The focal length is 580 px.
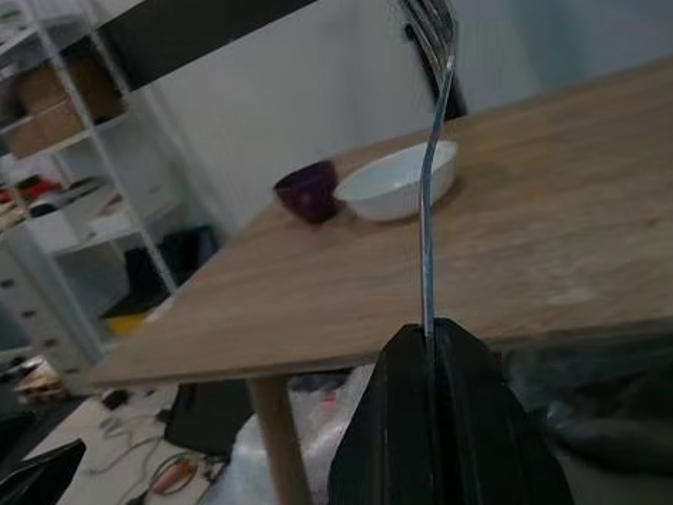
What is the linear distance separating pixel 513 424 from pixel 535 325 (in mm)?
321

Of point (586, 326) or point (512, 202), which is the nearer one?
point (586, 326)

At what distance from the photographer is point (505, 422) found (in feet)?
0.236

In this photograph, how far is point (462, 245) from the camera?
0.516 m

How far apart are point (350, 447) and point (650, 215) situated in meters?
0.422

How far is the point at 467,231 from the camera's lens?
53.9 cm

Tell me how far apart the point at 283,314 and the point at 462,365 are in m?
0.473

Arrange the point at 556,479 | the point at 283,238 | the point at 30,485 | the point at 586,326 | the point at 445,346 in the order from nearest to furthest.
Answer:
1. the point at 556,479
2. the point at 445,346
3. the point at 30,485
4. the point at 586,326
5. the point at 283,238

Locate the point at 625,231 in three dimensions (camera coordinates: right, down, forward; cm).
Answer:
(21.5, -1.6, 42.2)

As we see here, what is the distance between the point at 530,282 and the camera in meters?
0.414

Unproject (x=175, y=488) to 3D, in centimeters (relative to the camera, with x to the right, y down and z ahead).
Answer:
(-38.1, 55.8, 138.1)

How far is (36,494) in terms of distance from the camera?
0.772 ft

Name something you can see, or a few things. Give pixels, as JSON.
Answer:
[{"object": "fork", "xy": [427, 203]}]

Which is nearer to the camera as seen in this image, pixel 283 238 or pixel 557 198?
pixel 557 198

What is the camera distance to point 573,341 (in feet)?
1.166

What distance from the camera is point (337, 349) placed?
453 mm

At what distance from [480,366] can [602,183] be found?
48.7cm

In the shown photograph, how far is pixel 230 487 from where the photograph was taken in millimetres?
1077
